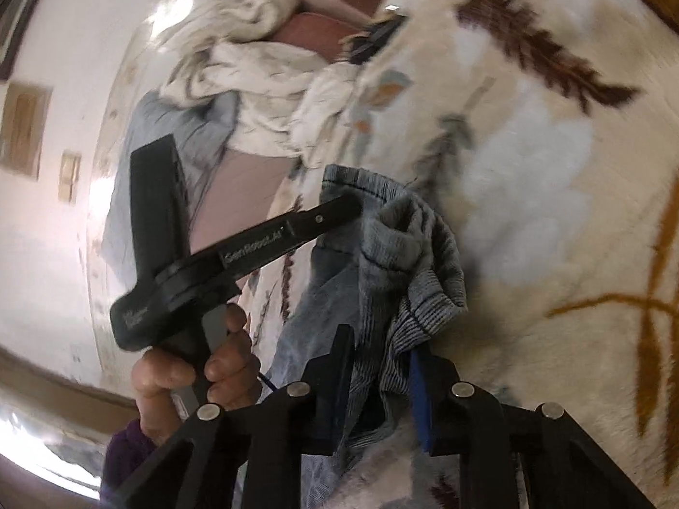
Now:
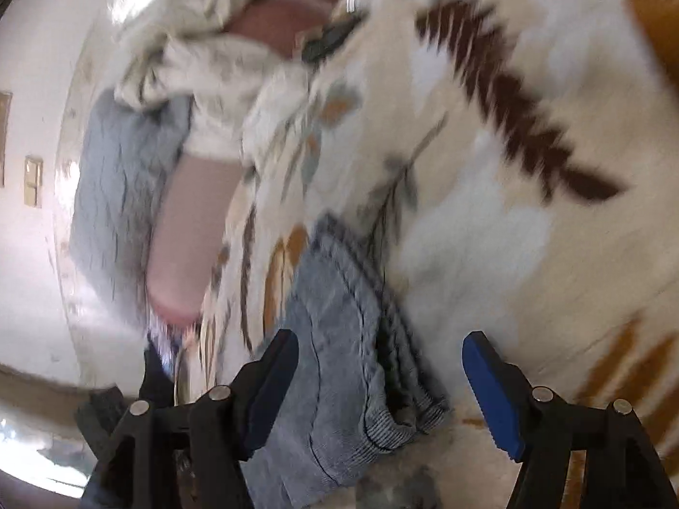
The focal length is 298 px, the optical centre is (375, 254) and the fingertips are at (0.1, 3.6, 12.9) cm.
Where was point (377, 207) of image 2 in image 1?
[434, 157]
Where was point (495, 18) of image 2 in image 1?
out of view
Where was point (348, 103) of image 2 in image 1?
[397, 88]
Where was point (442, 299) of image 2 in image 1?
[507, 207]
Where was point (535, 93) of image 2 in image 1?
[560, 40]
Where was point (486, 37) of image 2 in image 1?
[516, 12]
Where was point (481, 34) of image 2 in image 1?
[512, 11]
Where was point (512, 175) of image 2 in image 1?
[553, 100]
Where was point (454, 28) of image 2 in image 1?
[487, 11]
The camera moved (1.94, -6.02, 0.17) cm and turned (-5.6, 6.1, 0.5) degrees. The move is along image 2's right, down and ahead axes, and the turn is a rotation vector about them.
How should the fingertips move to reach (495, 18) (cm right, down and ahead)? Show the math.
Match in image 1: out of view, so can't triangulate
Depth ~ 12.7 cm
Right of the camera ~ 7.3 cm
Down from the camera ~ -14.4 cm
From the fingertips = (right, down, depth) - fingertips = (7.3, -14.4, 12.7) - (0.1, 3.6, 12.9) = (7.2, -18.0, -0.2) cm
Between the fingers? no
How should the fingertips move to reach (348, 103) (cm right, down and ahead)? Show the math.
Match in image 1: (397, 88)
Lens distortion: too large to triangulate
Depth ~ 26.0 cm
Right of the camera ~ -2.6 cm
Down from the camera ~ -14.5 cm
From the fingertips = (right, down, depth) - fingertips = (-2.6, -14.5, 26.0) - (0.1, 3.6, 12.9) = (-2.7, -18.1, 13.1) cm
Between the fingers? no
